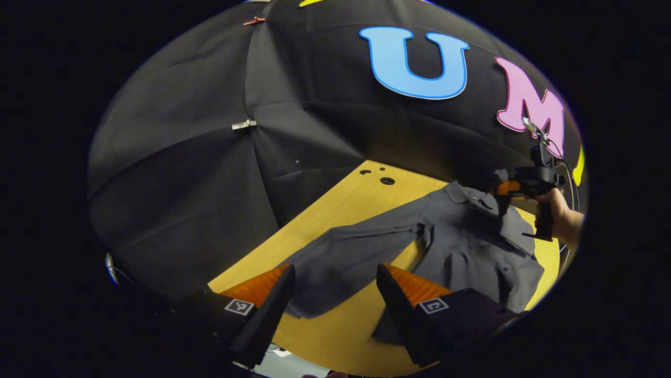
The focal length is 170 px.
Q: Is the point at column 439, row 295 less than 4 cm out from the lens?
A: No.
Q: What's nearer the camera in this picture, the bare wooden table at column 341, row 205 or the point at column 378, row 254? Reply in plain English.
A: Of the bare wooden table at column 341, row 205 and the point at column 378, row 254, the camera is closer to the point at column 378, row 254.
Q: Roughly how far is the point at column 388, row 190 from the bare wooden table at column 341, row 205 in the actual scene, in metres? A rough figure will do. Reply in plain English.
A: The Euclidean distance from the point at column 388, row 190 to the bare wooden table at column 341, row 205 measures 0.17 m.
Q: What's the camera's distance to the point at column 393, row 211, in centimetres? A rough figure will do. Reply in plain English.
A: From the lens, the point at column 393, row 211 is about 42 cm away.
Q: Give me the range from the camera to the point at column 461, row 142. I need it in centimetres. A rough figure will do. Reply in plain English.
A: From where the picture was taken, the point at column 461, row 142 is about 40 cm away.
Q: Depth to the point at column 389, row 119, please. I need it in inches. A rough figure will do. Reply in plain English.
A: The estimated depth of the point at column 389, row 119 from the camera is 20 in.
